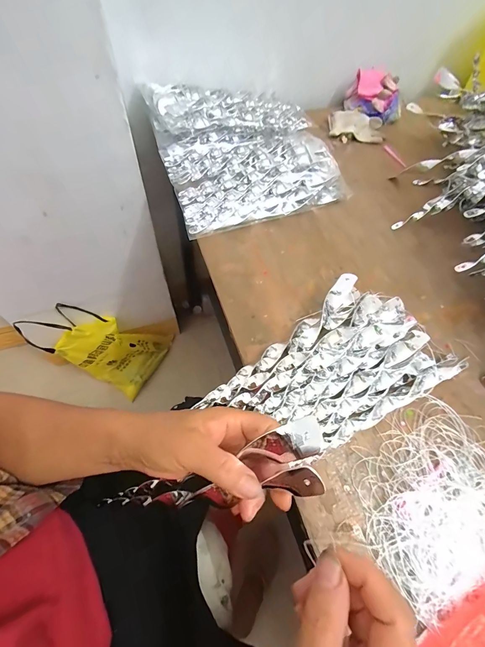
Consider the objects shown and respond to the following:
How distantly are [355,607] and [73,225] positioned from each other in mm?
790

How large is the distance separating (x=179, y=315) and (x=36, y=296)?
0.54 metres

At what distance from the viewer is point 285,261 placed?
1.606ft

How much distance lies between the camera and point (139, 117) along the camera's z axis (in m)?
0.69

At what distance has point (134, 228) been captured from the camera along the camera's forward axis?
0.76 metres

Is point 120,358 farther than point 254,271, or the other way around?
point 120,358

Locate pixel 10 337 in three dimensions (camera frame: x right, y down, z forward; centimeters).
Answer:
(-82.7, 4.9, 108.0)

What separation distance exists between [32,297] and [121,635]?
0.77 m

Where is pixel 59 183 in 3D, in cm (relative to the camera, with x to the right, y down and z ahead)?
(-36.2, -27.8, 60.1)

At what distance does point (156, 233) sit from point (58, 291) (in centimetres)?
35.3

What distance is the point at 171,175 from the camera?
0.57 metres

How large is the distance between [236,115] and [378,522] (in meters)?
0.66

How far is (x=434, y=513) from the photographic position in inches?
12.28

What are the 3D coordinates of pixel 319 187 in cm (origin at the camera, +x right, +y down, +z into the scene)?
(14.2, -24.9, 55.4)

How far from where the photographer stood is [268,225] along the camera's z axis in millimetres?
525

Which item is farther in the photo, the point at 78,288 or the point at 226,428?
the point at 78,288

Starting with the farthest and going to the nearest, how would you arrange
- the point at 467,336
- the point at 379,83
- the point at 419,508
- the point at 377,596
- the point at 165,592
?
the point at 379,83, the point at 467,336, the point at 165,592, the point at 419,508, the point at 377,596

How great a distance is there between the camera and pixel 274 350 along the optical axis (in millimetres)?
394

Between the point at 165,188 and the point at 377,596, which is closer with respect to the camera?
the point at 377,596

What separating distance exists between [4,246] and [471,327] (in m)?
0.92

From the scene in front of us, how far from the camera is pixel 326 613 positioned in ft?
0.53

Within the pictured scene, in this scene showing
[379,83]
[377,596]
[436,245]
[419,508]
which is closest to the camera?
[377,596]

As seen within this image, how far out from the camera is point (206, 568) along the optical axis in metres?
0.45
